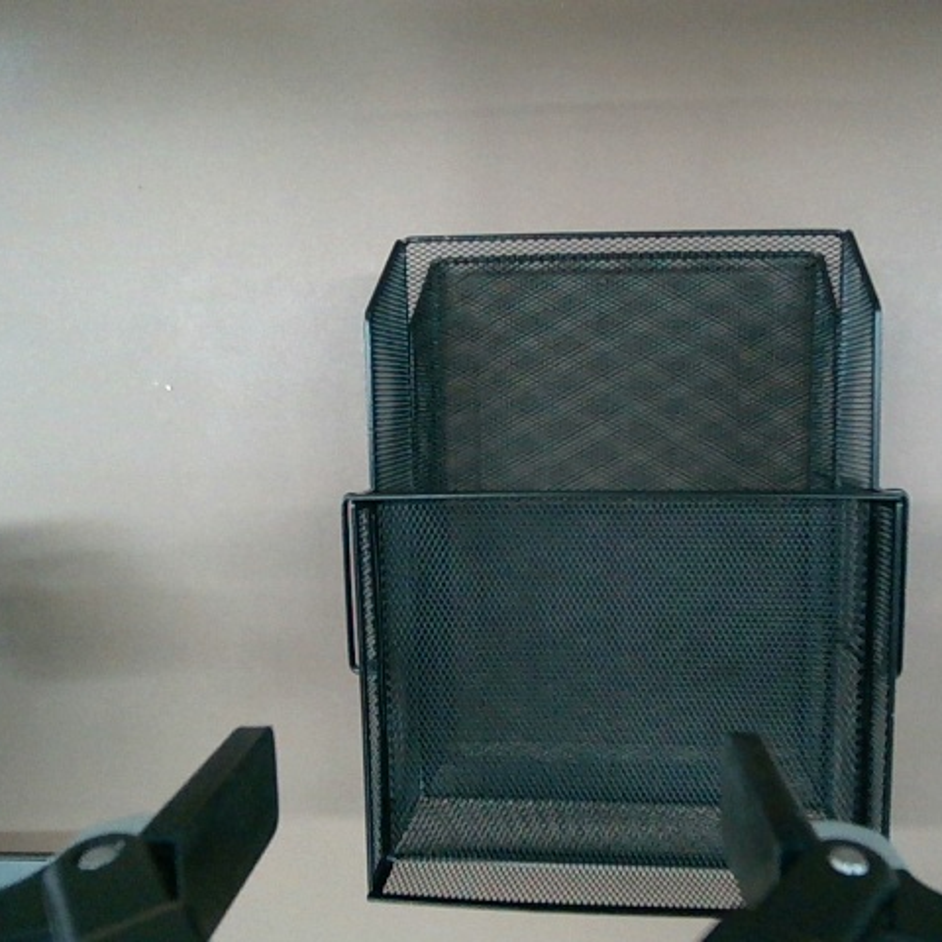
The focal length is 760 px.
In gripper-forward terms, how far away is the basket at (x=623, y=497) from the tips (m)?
0.188 m
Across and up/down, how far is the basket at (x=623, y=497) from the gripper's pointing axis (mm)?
Right: 43 mm, up: 27 mm
